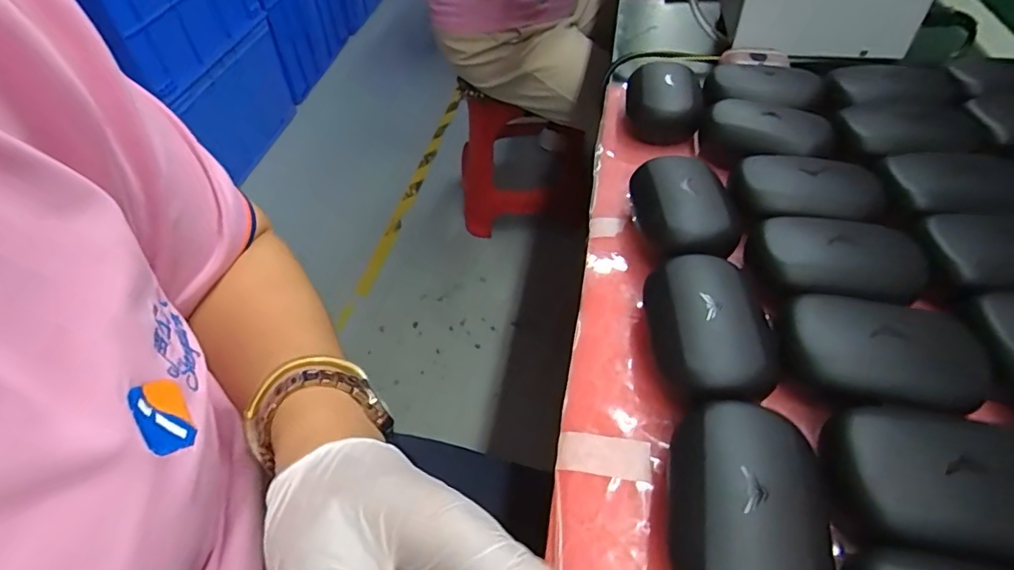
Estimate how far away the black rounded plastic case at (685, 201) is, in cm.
32.4
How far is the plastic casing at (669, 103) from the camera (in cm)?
42.3
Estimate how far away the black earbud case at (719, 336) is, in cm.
26.9
